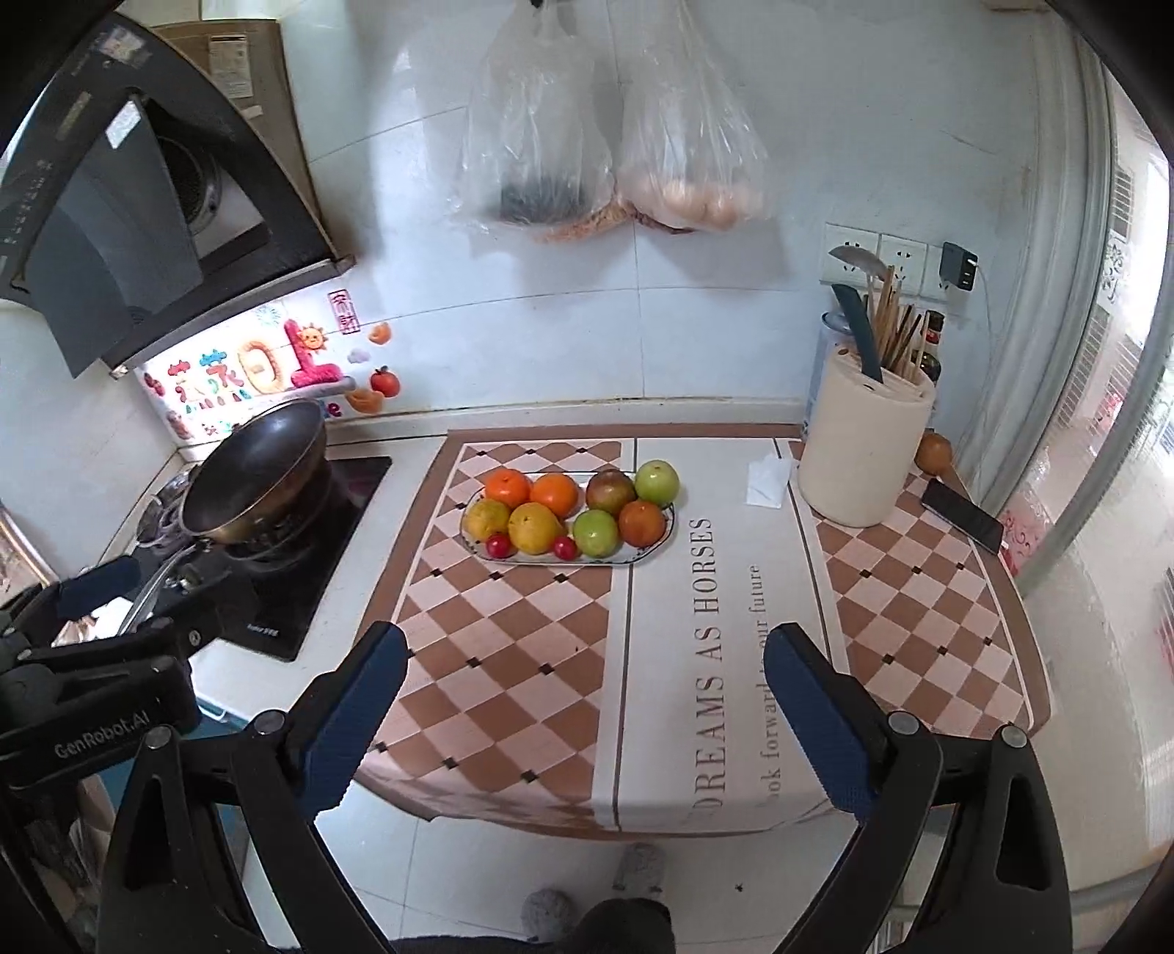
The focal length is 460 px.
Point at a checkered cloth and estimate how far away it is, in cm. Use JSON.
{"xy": [491, 730], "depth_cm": 41.3}
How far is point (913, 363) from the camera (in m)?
0.46
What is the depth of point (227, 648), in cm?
49.3
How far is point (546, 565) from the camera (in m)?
0.54
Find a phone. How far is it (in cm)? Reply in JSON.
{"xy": [939, 498], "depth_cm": 53.6}
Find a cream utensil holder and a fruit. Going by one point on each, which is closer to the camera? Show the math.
Cream utensil holder: pixel (866, 432), depth ≈ 45.0 cm
Fruit: pixel (658, 485), depth ≈ 53.3 cm
Comparison: 45.0 < 53.3
Answer: cream utensil holder
